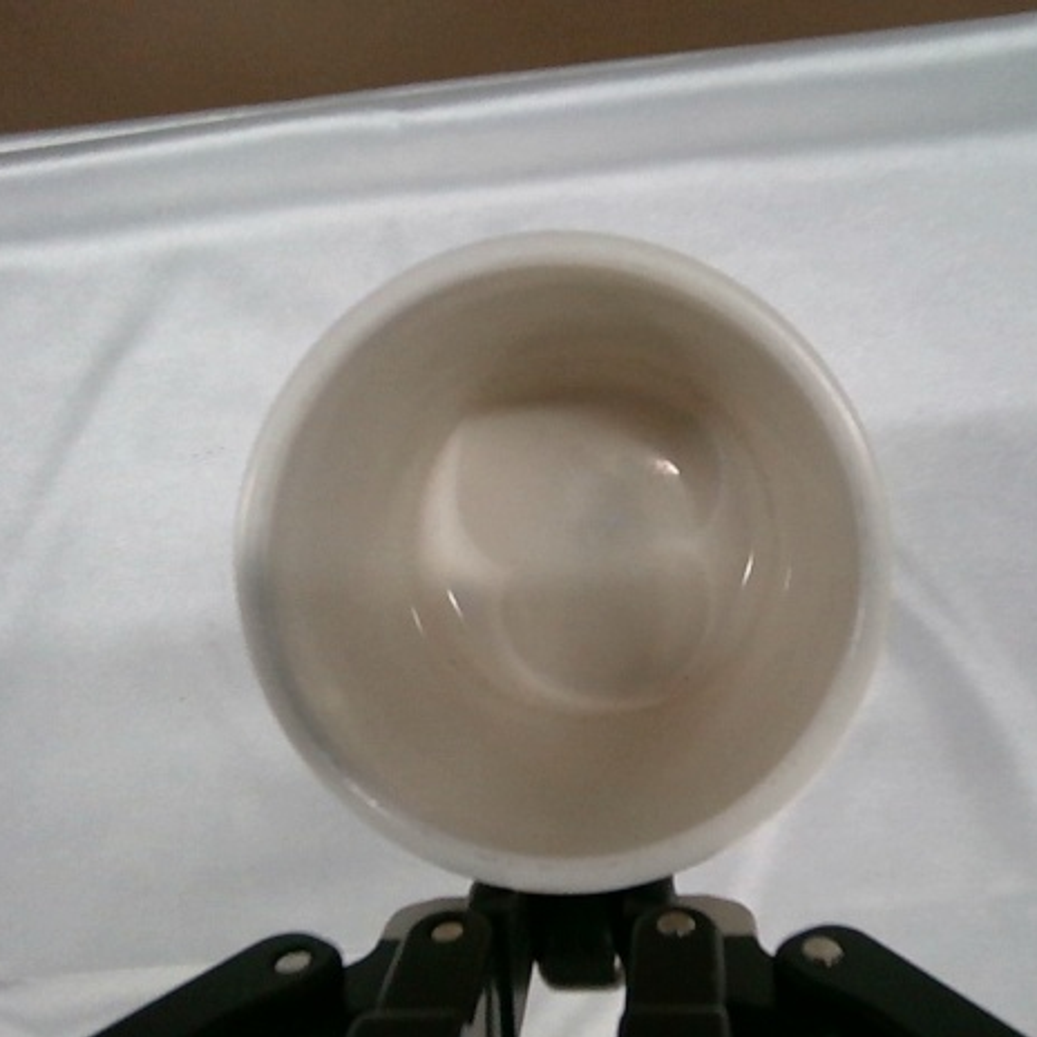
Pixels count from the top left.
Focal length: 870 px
**More than 5 cm wide: is that true of the white mug? Answer yes or no.**
yes

**What is the distance between the camera and the white mug (centimetres)?**
20.3

